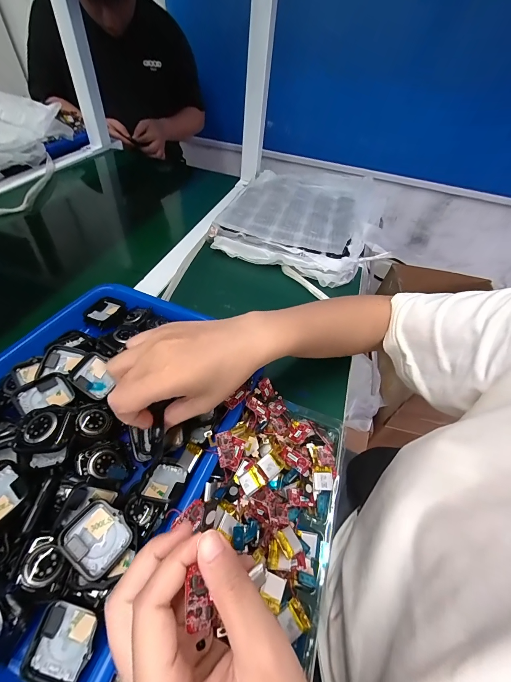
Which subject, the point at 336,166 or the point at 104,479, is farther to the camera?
the point at 336,166

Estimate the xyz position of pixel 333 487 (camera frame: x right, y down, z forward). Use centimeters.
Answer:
(7.3, 13.6, 27.4)

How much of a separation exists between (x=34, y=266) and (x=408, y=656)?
82.42 inches

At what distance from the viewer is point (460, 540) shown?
202mm

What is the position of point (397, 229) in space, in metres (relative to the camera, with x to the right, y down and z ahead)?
(0.492, -0.386, 1.023)

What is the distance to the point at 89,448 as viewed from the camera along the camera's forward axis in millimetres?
246

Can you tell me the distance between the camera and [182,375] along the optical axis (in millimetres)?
206

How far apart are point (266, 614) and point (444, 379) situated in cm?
23.2

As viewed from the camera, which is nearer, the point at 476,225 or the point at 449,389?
the point at 449,389

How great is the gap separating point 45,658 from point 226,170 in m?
1.28

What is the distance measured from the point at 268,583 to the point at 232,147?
1179mm

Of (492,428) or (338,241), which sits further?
(338,241)

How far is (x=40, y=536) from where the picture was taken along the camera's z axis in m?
0.21

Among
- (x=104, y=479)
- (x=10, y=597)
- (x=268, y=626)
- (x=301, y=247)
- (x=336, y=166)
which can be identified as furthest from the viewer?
(x=336, y=166)

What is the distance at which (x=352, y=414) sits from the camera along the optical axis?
798 millimetres

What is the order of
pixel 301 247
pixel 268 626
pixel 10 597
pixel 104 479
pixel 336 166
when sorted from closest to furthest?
1. pixel 268 626
2. pixel 10 597
3. pixel 104 479
4. pixel 301 247
5. pixel 336 166

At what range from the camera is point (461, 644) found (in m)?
0.17

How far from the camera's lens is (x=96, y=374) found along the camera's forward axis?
28.9 centimetres

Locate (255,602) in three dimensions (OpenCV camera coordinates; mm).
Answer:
(0, 122, 138)

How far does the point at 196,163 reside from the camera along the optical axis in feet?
3.81

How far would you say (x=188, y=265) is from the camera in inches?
18.66

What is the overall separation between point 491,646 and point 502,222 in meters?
1.15

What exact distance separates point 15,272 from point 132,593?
6.617 feet
